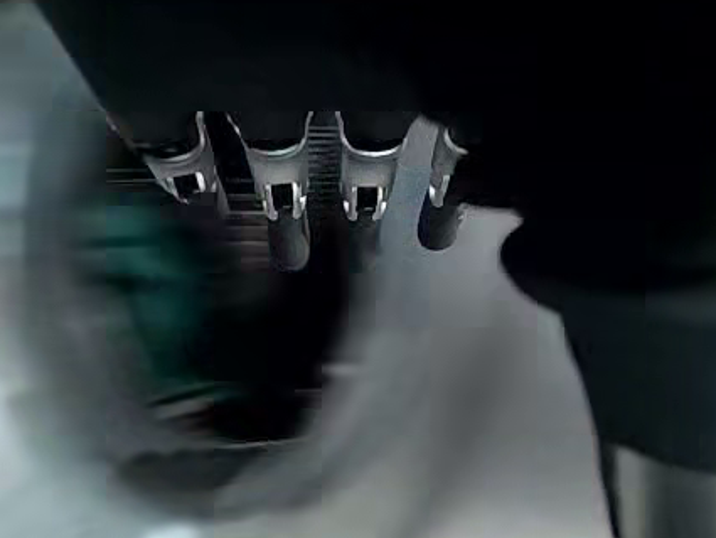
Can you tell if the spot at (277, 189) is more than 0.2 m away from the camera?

no

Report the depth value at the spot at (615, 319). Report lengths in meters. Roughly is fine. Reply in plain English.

Looking through the camera, the spot at (615, 319) is about 0.07 m away.

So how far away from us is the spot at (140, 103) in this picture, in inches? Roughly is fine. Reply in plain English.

The depth of the spot at (140, 103) is 4 in.

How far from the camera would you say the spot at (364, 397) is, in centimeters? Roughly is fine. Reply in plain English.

Looking through the camera, the spot at (364, 397) is about 27 cm away.

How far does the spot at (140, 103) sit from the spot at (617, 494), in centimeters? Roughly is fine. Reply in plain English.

The spot at (617, 494) and the spot at (140, 103) are 11 cm apart.

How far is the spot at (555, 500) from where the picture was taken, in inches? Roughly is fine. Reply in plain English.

Looking through the camera, the spot at (555, 500) is about 9 in away.

